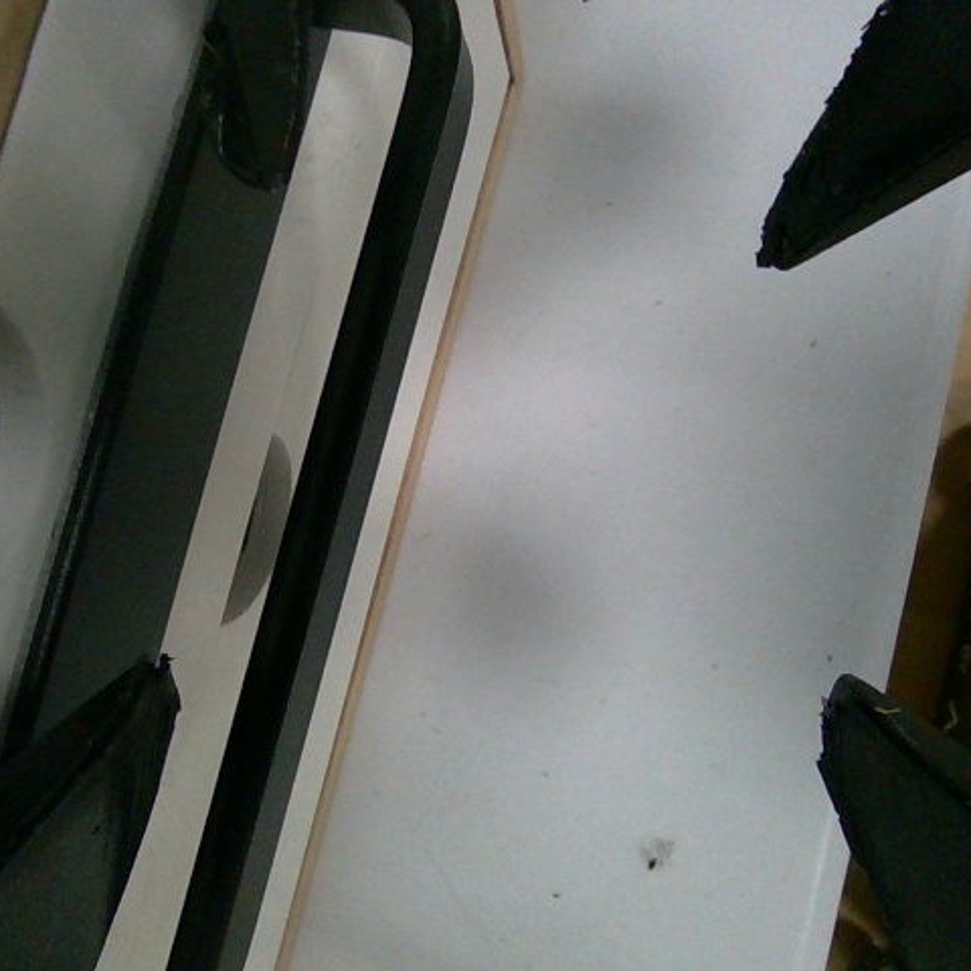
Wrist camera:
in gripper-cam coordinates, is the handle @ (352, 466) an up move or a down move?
up
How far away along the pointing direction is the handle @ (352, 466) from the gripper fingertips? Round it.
about 2 centimetres
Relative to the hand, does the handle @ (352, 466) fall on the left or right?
left
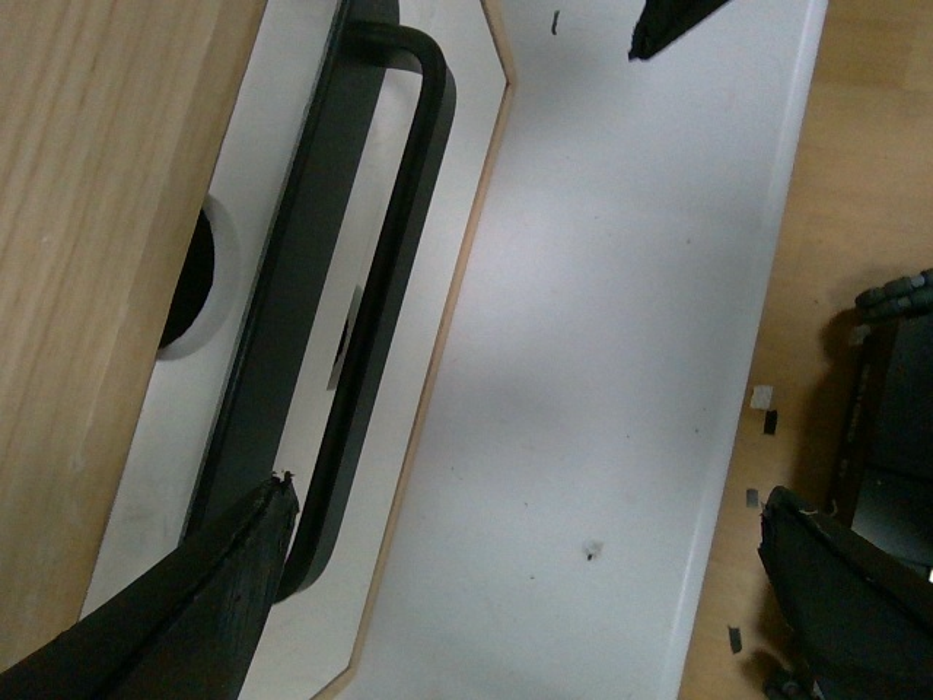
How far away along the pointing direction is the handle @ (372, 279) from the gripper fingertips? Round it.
about 8 centimetres
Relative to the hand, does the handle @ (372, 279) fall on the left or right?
left
